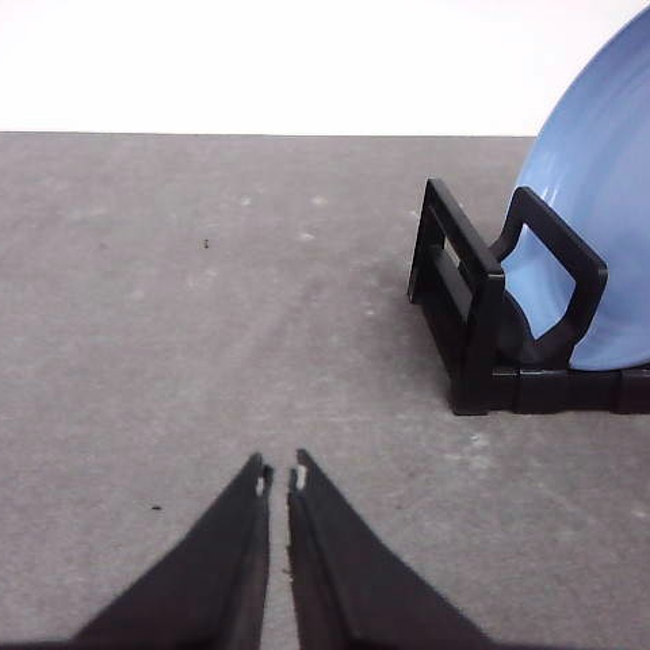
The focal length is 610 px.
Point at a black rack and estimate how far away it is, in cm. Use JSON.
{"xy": [501, 369], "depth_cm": 30.7}
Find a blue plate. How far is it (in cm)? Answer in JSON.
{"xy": [610, 161], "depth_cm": 37.0}
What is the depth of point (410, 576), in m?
0.081
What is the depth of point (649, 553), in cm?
24.2
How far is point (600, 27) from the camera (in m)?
0.643
